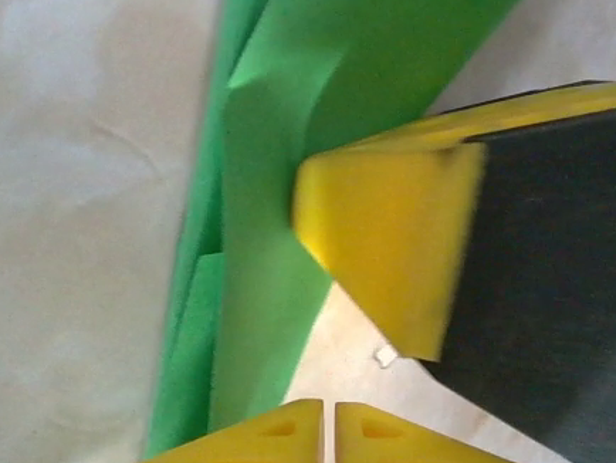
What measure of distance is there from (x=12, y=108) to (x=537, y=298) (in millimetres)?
75

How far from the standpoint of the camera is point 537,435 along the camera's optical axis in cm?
8.2

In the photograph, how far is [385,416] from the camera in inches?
3.28

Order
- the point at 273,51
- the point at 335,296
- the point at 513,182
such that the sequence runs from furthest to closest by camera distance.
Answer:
the point at 335,296
the point at 273,51
the point at 513,182

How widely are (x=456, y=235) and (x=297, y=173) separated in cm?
3.6

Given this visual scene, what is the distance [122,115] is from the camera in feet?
0.273

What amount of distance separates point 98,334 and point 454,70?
8.8 centimetres

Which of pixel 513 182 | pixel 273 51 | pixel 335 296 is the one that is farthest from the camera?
pixel 335 296

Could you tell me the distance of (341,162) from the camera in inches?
3.66

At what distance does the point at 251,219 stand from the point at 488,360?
46 millimetres

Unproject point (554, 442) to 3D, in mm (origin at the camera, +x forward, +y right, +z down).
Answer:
(82, 37, 31)

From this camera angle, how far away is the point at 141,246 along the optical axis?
9.0cm

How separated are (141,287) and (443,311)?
48 mm

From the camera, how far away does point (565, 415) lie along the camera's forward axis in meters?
0.080

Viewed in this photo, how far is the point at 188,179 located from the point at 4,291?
3.1 cm

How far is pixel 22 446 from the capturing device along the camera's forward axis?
0.283ft

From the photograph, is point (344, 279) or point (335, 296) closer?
point (344, 279)

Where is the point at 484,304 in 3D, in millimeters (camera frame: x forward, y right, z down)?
(79, 25, 10)

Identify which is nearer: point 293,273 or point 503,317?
point 503,317

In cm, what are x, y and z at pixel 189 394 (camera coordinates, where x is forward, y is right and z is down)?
(10.3, -2.2, 3.0)

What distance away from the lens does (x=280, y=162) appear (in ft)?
0.333

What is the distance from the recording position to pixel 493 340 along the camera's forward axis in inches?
3.14

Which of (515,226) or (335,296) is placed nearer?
(515,226)
